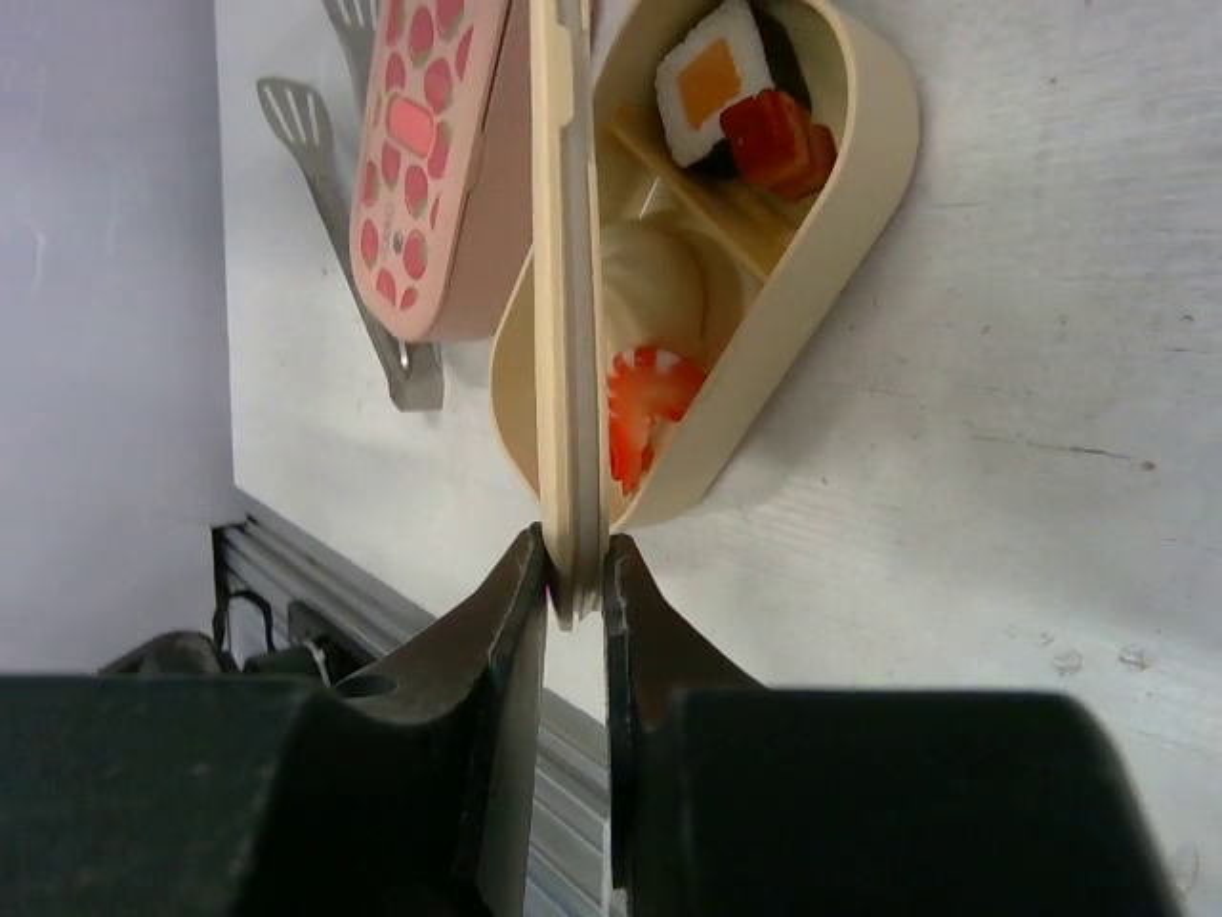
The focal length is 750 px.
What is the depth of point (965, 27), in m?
0.201
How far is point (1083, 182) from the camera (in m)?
0.183
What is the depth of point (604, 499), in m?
0.136
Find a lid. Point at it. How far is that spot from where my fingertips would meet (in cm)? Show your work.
Where the fingertips would meet: pixel (579, 553), depth ≈ 14.9 cm
Lid: pixel (569, 386), depth ≈ 12.7 cm
Ahead = object depth − fingertip depth = 12.7 − 14.9 = -2.2 cm
Right of the fingertips ≈ -0.1 cm
Down from the fingertips ≈ -3.1 cm
Straight-line distance = √(ahead² + right² + down²) = √((-2.2)² + (-0.1)² + (-3.1)²) = 3.8 cm
